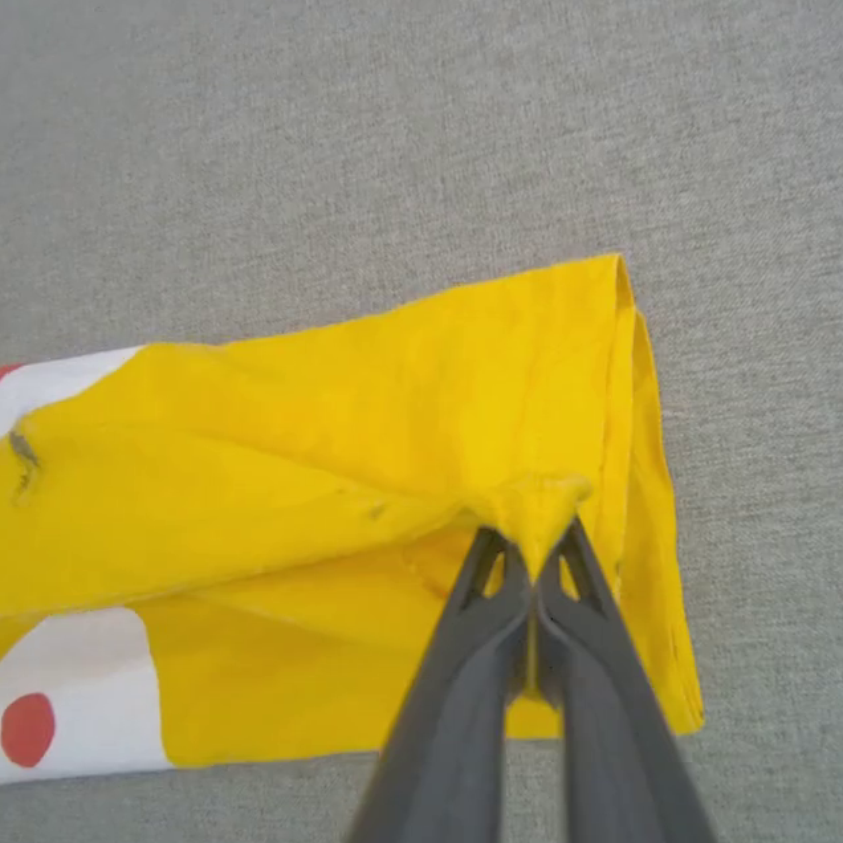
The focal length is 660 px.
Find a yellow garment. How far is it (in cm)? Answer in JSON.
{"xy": [90, 565], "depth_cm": 17.0}
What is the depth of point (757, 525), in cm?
14.7
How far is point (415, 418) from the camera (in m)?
0.155
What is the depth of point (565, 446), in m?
0.135
